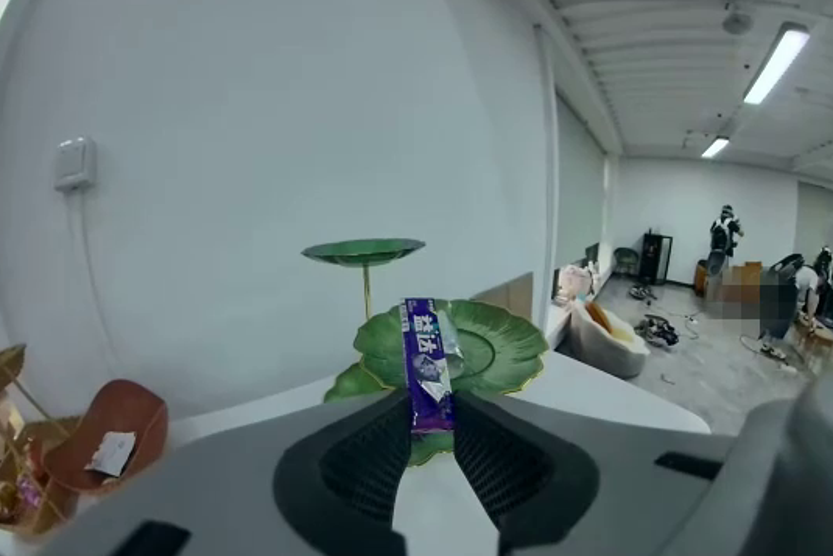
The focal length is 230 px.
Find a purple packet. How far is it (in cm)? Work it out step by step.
Position in the image: (428, 377)
Edges: (419, 299), (433, 431)
Size in the image = √((433 − 419)² + (431 − 299)²) = 133 px
Physical size ≈ 6.9 cm
Depth = focal length × physical size ÷ size in the image = 230 × 6.9 ÷ 133 = 11.9 cm
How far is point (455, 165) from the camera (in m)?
0.791
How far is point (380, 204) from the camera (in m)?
0.622
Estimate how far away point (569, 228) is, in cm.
225.3
